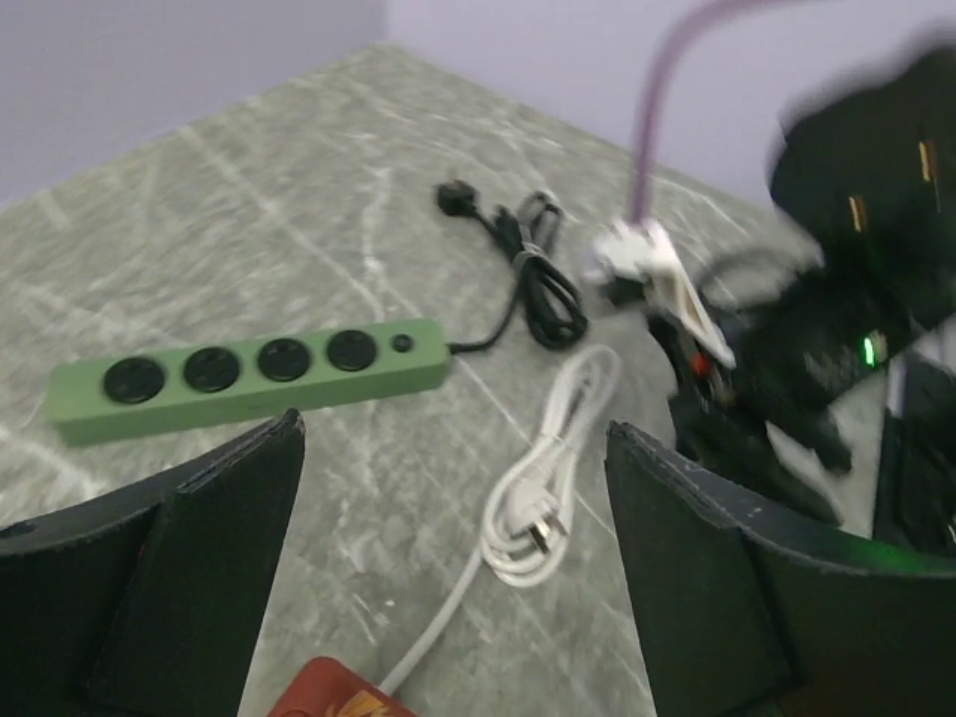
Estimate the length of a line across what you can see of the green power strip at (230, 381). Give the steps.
Real span ≈ 24.7 cm
Opposite edges: (45, 408), (447, 351)
Span in the image = sqrt((447 - 45)^2 + (408 - 351)^2) = 406 px
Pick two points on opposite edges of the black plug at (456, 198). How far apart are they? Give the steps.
Real span ≈ 3.8 cm
Opposite edges: (436, 198), (477, 198)
Span in the image = 477 - 436 = 41 px
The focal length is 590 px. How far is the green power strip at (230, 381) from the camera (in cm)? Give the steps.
Depth = focal length * real span / span in the image = 590 * 24.7 / 406 = 35.9 cm
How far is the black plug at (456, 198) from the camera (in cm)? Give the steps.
Depth = focal length * real span / span in the image = 590 * 3.8 / 41 = 54.7 cm
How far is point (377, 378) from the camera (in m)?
0.399
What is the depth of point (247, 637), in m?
0.115
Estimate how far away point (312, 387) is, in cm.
38.3
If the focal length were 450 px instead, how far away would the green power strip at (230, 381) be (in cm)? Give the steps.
Depth = focal length * real span / span in the image = 450 * 24.7 / 406 = 27.4 cm
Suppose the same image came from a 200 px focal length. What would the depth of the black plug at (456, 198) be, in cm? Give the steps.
Depth = focal length * real span / span in the image = 200 * 3.8 / 41 = 18.5 cm
